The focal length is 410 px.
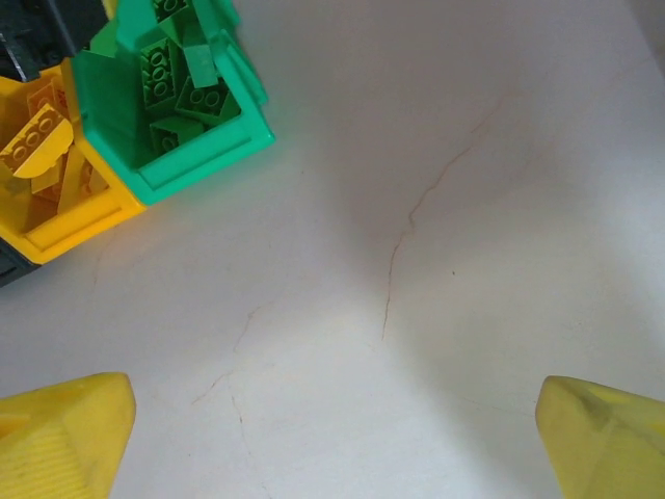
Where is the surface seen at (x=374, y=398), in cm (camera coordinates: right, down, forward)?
(2.9, 9.9, 27.1)

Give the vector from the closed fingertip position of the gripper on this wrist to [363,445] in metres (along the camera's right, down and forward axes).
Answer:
(0.020, 0.096, 0.174)

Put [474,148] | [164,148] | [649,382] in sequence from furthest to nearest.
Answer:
[164,148], [474,148], [649,382]

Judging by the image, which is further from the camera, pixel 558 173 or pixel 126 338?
pixel 126 338

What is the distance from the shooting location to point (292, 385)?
29.1 cm

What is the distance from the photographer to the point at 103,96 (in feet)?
1.03

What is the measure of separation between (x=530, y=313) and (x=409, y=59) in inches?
7.94

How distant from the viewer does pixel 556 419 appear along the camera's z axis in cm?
8.8

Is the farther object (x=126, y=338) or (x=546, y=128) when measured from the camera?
(x=126, y=338)

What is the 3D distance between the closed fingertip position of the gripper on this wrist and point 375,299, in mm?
191

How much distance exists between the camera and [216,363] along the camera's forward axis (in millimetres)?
314

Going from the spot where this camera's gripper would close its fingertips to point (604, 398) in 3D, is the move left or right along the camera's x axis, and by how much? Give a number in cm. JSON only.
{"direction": "right", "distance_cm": 5.2}

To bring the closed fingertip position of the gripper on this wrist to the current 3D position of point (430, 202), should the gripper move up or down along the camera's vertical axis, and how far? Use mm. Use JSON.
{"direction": "up", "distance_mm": 66}

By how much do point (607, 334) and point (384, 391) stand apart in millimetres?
137

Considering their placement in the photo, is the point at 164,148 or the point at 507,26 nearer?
the point at 507,26

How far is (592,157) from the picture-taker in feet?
0.83

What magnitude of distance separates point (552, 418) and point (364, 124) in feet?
0.85

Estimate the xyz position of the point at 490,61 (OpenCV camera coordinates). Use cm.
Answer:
(11.3, -13.3, 28.7)

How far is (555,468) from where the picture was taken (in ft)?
0.29

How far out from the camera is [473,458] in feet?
0.81

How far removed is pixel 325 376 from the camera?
28.4cm

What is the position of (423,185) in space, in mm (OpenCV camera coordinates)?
(65, -45, 286)

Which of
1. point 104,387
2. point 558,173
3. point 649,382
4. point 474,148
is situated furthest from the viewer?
point 474,148

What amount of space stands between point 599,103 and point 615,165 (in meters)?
0.04

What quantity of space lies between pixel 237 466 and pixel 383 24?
35.3cm

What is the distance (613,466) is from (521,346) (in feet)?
0.63

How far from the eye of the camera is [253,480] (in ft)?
0.94
